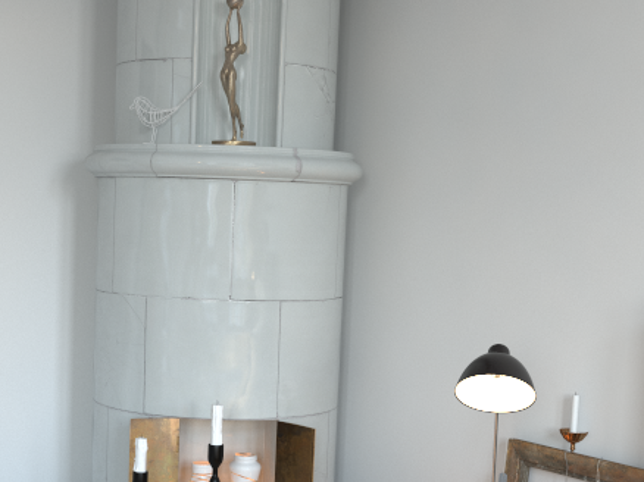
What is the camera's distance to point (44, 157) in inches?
152

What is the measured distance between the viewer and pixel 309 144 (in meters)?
3.55

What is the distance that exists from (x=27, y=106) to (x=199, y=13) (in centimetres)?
70

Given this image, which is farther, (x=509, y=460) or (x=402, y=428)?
(x=402, y=428)

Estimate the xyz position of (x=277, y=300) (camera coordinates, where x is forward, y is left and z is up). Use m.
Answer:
(3.43, 0.12, -0.16)

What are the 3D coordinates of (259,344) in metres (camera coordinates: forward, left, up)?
(3.41, 0.16, -0.27)

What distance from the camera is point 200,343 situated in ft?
11.1

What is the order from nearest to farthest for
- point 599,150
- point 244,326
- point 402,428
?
1. point 599,150
2. point 244,326
3. point 402,428

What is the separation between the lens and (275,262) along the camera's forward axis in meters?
3.42

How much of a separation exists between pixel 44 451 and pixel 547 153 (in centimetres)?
174

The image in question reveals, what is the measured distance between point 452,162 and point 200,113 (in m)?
0.69

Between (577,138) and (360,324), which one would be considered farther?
(360,324)

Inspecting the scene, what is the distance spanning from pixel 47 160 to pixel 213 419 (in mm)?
1140

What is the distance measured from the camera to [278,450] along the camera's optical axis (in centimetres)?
344

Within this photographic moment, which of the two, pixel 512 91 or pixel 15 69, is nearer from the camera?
pixel 512 91

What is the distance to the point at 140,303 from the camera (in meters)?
3.43

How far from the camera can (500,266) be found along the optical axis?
11.2 feet

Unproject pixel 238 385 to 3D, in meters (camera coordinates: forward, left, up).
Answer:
(3.40, 0.22, -0.38)

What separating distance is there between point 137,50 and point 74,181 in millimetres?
578

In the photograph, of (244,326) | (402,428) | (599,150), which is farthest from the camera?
(402,428)

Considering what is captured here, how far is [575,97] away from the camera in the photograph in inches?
127

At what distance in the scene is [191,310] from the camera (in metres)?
3.38

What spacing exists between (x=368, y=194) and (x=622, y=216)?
3.12ft
